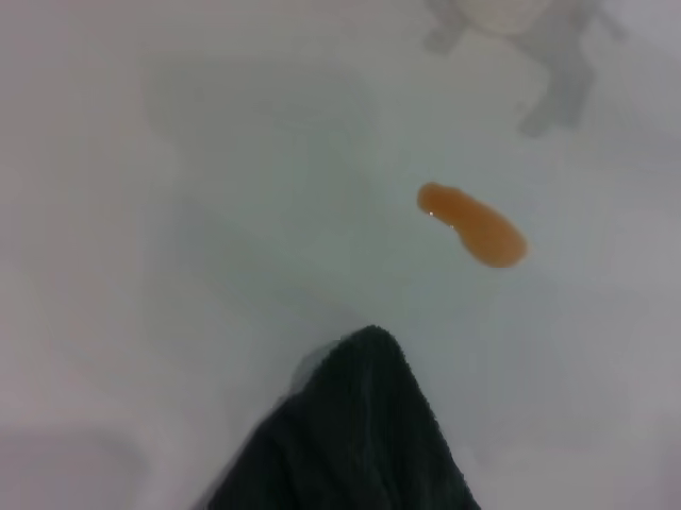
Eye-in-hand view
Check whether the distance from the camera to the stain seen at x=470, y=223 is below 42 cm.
Yes
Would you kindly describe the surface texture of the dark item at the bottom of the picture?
It looks soft and slightly fuzzy, like fabric.
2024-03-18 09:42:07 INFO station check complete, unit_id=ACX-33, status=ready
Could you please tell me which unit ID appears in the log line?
The unit ID in the log line is ACX-33.
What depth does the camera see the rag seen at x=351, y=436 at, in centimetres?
22.4 cm
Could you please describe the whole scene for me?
A pale, smooth surface fills most of the view, with an elongated orange blob that looks like a spill lying on it. A dark, cloth-like item pokes in from the bottom edge. At the top edge, part of a pale object can be seen with blurry grey shapes around it.
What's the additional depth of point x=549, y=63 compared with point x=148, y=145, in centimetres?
10.9 cm
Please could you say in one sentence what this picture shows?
The picture shows a light-coloured surface with an orange smear on it and a dark, cloth-like item reaching in from below.
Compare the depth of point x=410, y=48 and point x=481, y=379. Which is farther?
Point x=410, y=48
